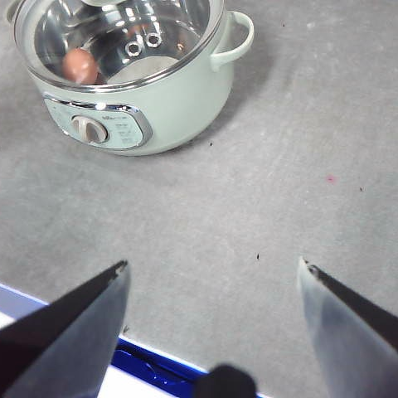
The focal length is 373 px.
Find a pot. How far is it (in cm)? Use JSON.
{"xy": [155, 107], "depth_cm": 39.6}
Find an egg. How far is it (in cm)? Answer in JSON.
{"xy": [80, 65], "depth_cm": 45.3}
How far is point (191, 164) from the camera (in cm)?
48.1
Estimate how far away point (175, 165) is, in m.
0.482
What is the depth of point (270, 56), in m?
0.552
